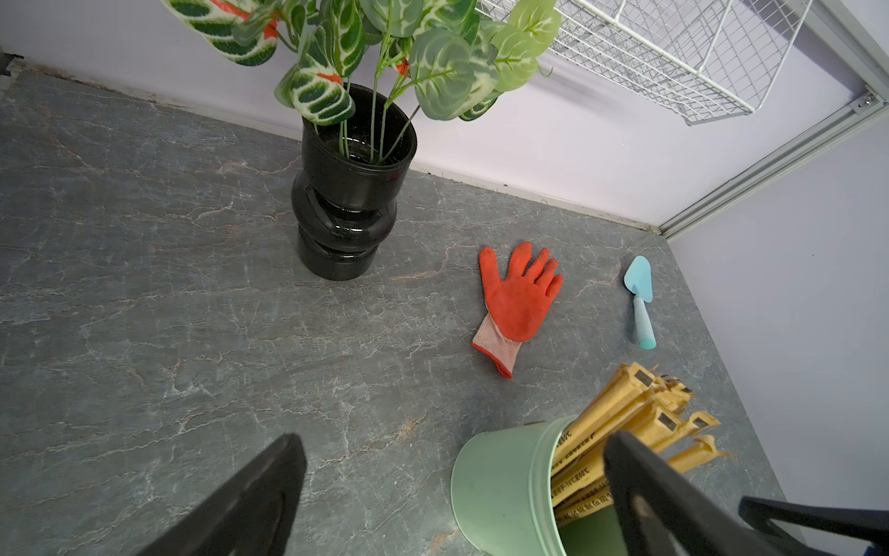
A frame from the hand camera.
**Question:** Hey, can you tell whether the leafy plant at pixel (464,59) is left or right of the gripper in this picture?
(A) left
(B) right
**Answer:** B

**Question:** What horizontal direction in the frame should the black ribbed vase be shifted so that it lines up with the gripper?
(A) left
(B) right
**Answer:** B

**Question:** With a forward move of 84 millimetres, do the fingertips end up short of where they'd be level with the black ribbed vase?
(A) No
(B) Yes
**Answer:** B

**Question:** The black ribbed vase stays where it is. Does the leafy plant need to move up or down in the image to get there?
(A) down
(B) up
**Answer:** A

